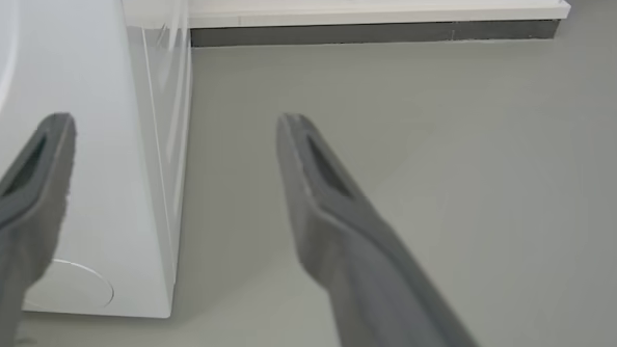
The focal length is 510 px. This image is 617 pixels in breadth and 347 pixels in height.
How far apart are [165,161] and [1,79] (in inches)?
8.31

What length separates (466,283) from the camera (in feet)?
2.242

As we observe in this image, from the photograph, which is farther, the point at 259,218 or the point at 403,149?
the point at 403,149

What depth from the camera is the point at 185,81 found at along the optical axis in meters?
0.759

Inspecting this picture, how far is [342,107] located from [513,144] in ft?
0.821

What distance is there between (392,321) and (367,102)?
84.1 cm

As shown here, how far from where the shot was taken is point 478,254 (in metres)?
0.715

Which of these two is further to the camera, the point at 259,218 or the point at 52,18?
the point at 259,218

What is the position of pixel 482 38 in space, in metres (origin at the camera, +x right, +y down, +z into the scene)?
(0.320, -0.258, 1.054)

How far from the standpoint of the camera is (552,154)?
0.850 metres

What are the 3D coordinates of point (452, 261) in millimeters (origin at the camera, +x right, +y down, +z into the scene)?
(165, 102, 704)

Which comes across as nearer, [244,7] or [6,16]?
[6,16]

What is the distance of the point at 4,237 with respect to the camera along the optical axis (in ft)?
0.233

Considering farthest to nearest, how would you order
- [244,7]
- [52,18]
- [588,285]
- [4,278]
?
[244,7], [588,285], [52,18], [4,278]

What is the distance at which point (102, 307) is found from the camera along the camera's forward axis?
0.543m

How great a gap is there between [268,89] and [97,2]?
63.3 centimetres

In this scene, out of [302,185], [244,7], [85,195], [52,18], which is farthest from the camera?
[244,7]

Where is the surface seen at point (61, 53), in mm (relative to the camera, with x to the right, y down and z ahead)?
(-159, -77, 304)

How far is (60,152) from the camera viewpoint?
0.087 metres

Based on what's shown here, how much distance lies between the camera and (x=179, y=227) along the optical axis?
649mm

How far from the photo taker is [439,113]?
899 mm

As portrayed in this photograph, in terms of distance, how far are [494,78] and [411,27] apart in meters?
0.167

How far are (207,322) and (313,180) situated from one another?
54.6 cm
